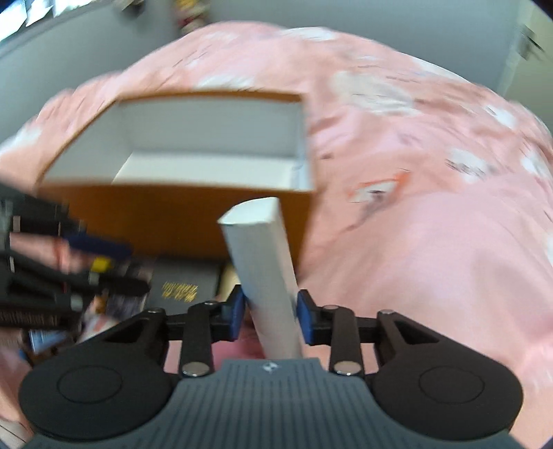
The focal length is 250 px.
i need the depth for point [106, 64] about 1172mm
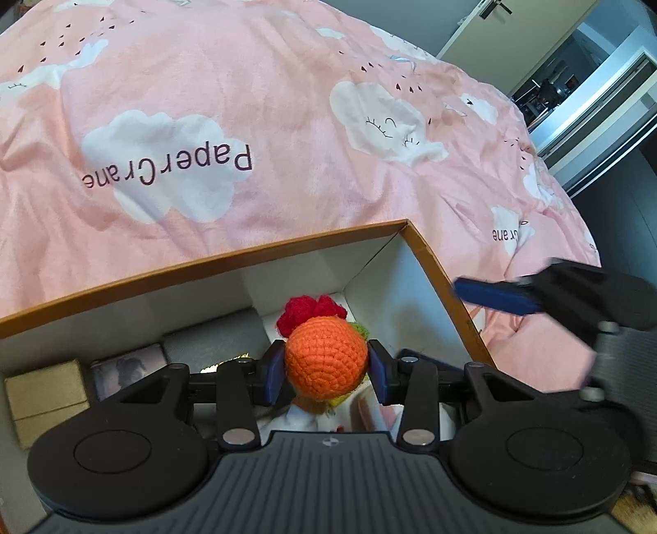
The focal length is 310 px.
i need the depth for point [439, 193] about 393mm
